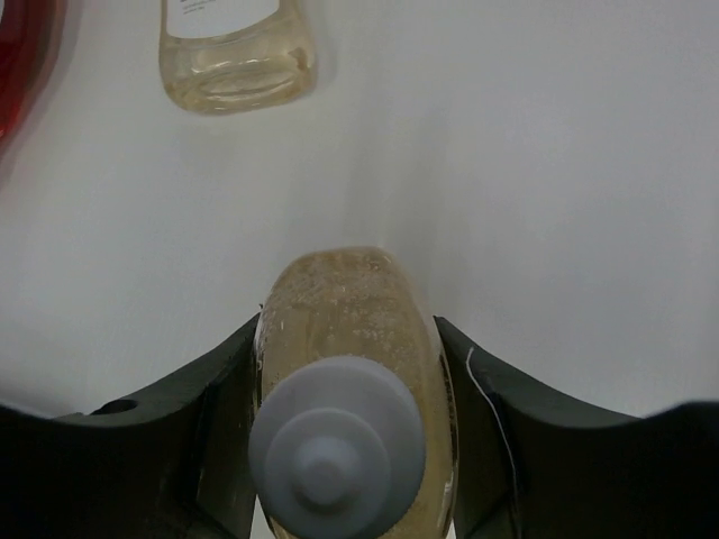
From where the picture was taken, the spot at pixel (360, 279) is about 0.126 m away.
From where the picture was taken, the spot at pixel (425, 216) is about 0.260 m away.
From where the picture was taken, the spot at pixel (140, 263) is about 0.276 m away.
From where the picture was taken, the spot at pixel (698, 326) is about 0.234 m away.
From where the picture was taken, the spot at pixel (28, 97) is about 0.296 m away.
